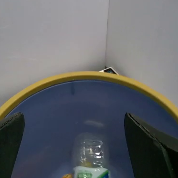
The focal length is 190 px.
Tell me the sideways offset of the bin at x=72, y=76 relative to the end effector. 0.008 m to the left, more or less.
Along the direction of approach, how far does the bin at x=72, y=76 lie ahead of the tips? Looks like 0.112 m.
